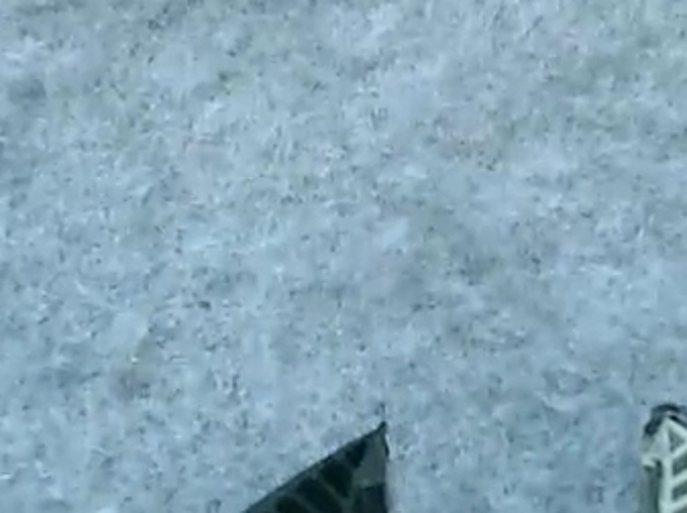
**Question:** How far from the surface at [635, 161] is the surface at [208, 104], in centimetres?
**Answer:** 7.1 cm

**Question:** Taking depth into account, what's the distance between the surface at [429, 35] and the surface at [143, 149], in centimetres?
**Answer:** 5.2 cm

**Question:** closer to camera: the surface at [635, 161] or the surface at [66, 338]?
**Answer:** The surface at [635, 161]

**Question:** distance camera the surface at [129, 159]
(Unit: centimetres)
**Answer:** 16.1 cm

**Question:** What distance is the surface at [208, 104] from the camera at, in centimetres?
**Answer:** 15.9 cm

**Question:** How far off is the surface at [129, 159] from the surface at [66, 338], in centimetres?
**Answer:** 3.2 cm

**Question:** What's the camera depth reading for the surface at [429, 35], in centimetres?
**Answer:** 15.0 cm

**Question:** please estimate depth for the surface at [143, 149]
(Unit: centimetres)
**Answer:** 16.1 cm

